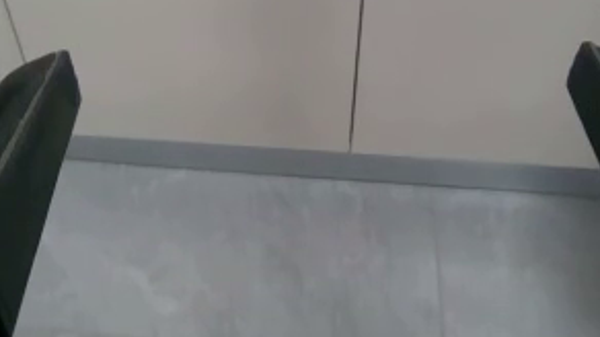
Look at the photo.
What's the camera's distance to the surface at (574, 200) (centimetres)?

98.8

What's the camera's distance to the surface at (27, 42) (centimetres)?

77.6

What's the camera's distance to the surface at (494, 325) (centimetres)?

87.1

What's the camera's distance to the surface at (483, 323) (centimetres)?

87.3

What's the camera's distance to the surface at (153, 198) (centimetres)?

97.0

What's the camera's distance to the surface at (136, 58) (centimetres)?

78.9

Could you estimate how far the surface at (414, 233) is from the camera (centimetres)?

94.8

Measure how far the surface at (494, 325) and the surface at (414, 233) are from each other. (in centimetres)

15.6

